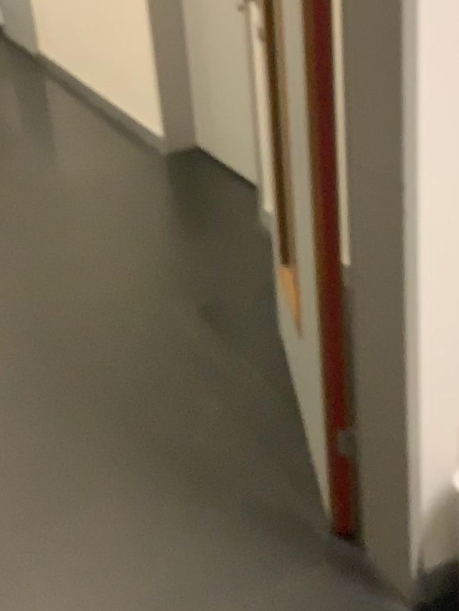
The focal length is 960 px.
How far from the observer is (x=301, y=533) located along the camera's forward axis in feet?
7.05

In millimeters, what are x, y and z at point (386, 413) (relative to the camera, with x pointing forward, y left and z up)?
(1782, -283, -194)

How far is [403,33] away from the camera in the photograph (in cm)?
142

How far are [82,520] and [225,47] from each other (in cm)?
232

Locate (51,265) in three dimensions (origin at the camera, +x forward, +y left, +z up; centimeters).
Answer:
(344, 64, 14)

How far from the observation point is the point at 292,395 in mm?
2579

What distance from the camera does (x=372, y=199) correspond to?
63.4 inches

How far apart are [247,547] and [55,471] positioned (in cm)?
56

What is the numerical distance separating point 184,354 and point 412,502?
3.66 feet

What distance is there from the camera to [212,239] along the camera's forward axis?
3539mm

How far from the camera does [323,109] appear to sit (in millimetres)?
1723

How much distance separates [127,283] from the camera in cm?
327

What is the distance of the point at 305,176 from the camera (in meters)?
1.84

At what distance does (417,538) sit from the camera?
1.89 m

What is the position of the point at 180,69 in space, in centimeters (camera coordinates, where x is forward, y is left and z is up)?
(428, 22, 106)
